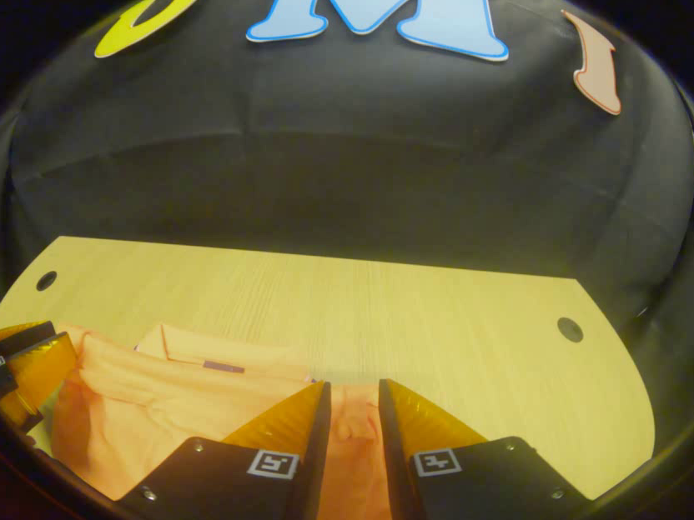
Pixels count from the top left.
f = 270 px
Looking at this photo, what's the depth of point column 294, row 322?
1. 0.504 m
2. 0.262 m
2.

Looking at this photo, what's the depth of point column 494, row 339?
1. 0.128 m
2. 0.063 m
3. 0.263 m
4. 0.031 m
3.

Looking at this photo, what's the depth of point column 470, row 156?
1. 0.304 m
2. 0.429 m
1.

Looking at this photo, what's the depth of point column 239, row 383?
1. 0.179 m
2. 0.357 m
1.

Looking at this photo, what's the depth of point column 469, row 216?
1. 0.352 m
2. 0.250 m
1.

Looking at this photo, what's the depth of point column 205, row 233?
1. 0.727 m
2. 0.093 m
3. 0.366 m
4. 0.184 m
3.

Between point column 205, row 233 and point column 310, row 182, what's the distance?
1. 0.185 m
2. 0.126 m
1.

